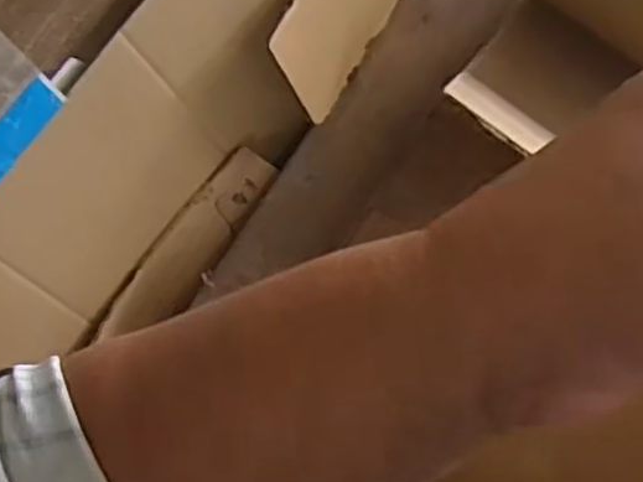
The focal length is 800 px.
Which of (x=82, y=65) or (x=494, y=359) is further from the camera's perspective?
(x=82, y=65)

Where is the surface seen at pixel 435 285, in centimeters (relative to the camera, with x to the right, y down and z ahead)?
(2.4, 1.0, 18.2)

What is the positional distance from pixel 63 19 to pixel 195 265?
0.234 metres

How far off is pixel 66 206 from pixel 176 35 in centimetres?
15.9

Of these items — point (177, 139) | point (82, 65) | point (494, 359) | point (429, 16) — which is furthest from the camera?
point (429, 16)

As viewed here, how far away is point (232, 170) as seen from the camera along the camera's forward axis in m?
0.712

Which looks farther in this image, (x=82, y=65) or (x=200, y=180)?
(x=200, y=180)

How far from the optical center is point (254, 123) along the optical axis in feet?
2.305

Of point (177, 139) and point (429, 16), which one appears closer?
point (177, 139)

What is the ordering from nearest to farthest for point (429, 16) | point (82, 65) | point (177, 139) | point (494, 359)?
1. point (494, 359)
2. point (82, 65)
3. point (177, 139)
4. point (429, 16)

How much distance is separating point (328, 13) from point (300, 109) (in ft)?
0.267

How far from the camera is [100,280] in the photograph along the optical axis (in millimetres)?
662

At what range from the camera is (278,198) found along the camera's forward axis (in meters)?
0.709

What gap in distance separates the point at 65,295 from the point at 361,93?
0.316 m

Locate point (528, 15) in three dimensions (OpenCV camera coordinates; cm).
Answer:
(17.5, -19.5, 75.9)

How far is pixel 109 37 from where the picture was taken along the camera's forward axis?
601 millimetres

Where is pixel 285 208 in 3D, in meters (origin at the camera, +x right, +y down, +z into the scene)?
(-0.033, -0.028, 0.710)

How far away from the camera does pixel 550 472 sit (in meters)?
0.386

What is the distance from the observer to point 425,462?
196mm

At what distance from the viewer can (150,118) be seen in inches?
25.23

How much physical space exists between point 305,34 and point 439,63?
15.7cm

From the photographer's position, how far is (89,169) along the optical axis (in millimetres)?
624

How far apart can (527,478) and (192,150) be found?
1.315 feet
